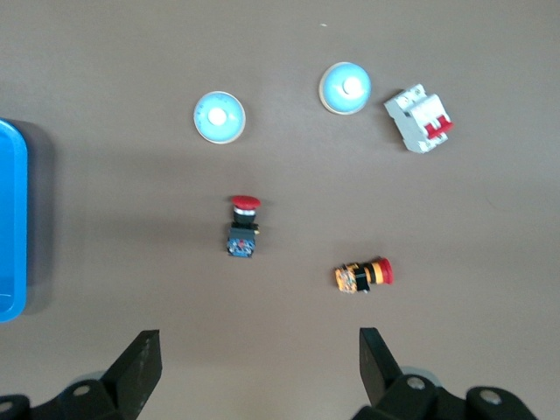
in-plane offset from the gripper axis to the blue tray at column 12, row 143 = left 303 mm, then up 111 mm
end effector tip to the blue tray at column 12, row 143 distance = 406 mm
